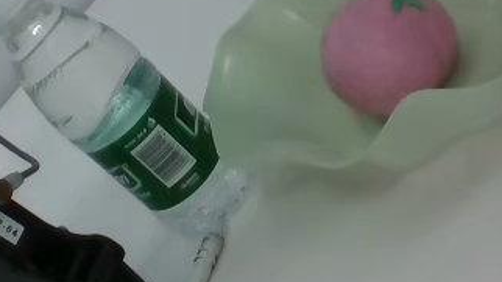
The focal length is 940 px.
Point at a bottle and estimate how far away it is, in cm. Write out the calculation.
Position in the image: (105, 95)
Edge pixels: (67, 137), (144, 59)
Apparent span = sqrt((144 - 67)**2 + (137 - 59)**2) = 110 px
Physical span ~ 5.6 cm
Distance = focal length * physical span / apparent span = 940 * 5.6 / 110 = 47.9 cm
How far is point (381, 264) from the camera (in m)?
0.413
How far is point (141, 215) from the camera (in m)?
0.584
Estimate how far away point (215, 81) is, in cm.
51.6
